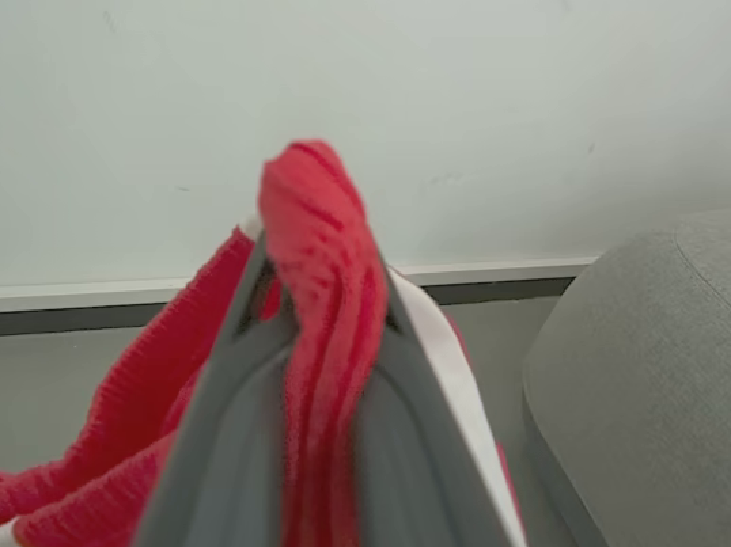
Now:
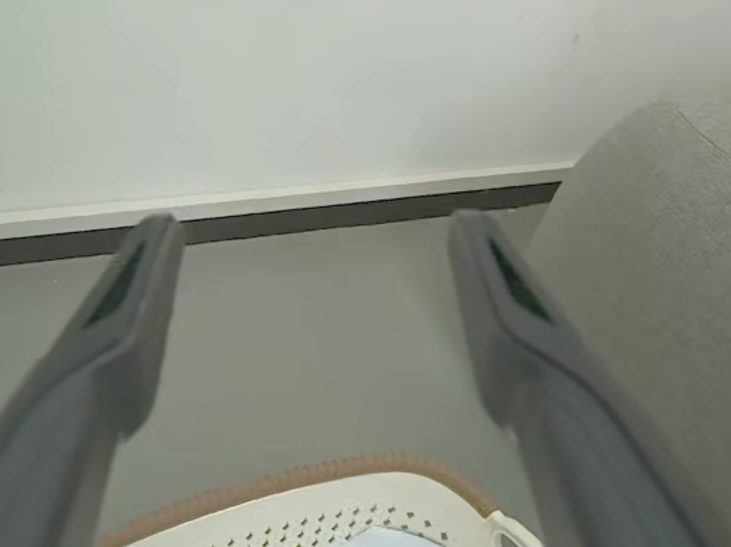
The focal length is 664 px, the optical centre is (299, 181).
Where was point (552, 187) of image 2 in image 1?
[559, 287]
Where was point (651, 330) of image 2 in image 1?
[640, 458]
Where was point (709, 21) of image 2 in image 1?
[716, 134]
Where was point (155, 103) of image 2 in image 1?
[177, 193]
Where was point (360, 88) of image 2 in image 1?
[373, 186]
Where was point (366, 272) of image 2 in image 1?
hidden
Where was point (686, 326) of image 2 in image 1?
[674, 459]
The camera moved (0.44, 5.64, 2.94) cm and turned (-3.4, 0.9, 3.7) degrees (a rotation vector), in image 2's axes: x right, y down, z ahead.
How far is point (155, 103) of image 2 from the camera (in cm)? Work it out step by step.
In image 1: (177, 193)
Lens distortion: small
Corrected for the turn = (177, 193) rotated by (3.4, -0.9, -3.7) degrees = (166, 162)
Shift in y = 162 - 103 = 59 px
Pixels from centre = 162 - 181 = -19 px
Depth = (focal length * move down - pixels from centre * move ahead) / shift = (664 * 5.64 - (-19) * 2.94) / 59 = (3744.96 - (-55.86)) / 59 = 3800.82 / 59 = 64.4 cm
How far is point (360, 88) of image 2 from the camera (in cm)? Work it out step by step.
In image 1: (373, 186)
Lens distortion: small
Corrected for the turn = (373, 186) rotated by (3.4, -0.9, -3.7) degrees = (361, 142)
Shift in y = 142 - 88 = 54 px
Pixels from centre = 142 - 181 = -39 px
Depth = (focal length * move down - pixels from centre * move ahead) / shift = (664 * 5.64 - (-39) * 2.94) / 54 = (3744.96 - (-114.66)) / 54 = 3859.62 / 54 = 71.5 cm
